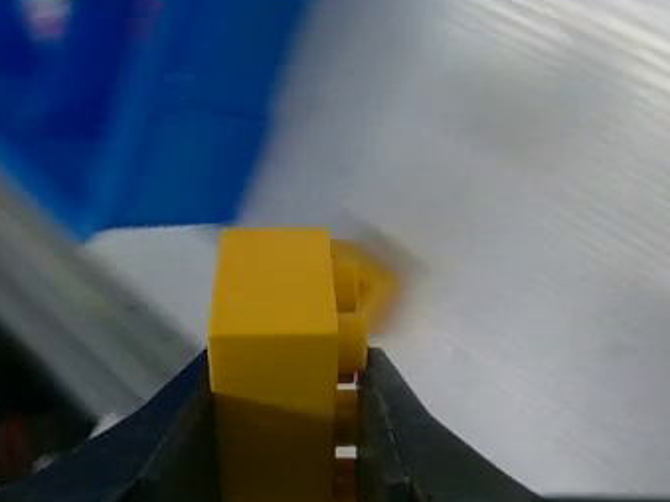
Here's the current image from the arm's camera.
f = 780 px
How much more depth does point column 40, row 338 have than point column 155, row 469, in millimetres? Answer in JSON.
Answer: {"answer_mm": 374}
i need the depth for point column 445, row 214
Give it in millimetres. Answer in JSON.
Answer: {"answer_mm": 293}
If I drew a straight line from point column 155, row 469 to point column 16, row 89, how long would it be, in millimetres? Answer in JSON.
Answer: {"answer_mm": 366}
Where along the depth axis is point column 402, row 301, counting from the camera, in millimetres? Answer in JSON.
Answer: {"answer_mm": 306}
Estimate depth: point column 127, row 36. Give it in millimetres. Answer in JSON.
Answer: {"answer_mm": 361}
